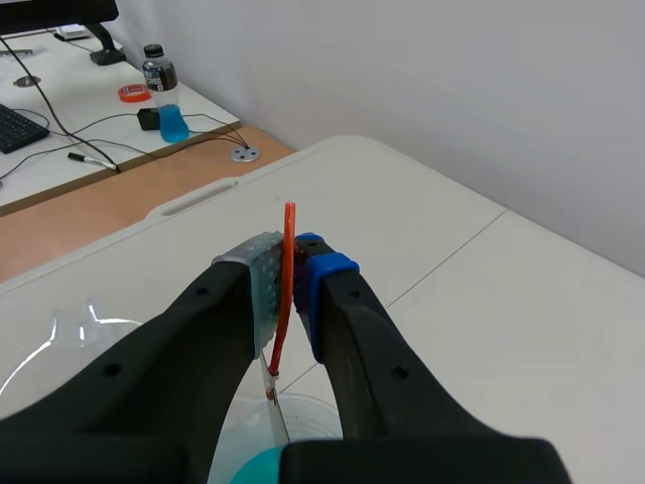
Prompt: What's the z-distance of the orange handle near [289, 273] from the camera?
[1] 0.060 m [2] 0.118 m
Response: 2

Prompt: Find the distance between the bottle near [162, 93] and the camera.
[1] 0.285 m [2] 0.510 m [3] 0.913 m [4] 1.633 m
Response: 3

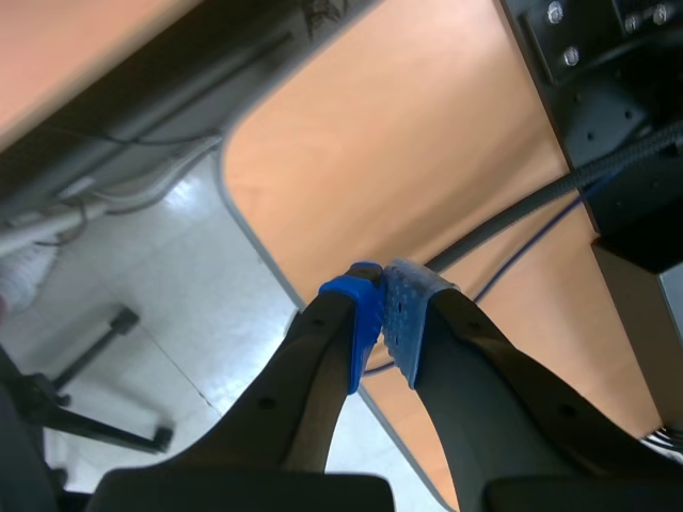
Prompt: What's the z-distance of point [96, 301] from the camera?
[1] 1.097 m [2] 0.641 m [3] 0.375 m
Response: 1

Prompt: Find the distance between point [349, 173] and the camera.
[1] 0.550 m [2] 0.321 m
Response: 2

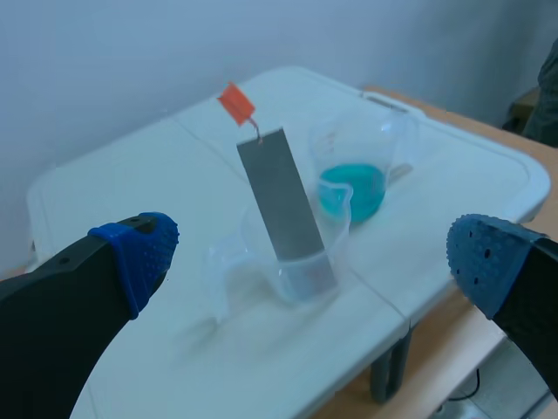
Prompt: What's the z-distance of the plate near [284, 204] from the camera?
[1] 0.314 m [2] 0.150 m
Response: 1

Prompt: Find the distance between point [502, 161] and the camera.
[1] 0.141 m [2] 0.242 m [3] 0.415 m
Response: 3

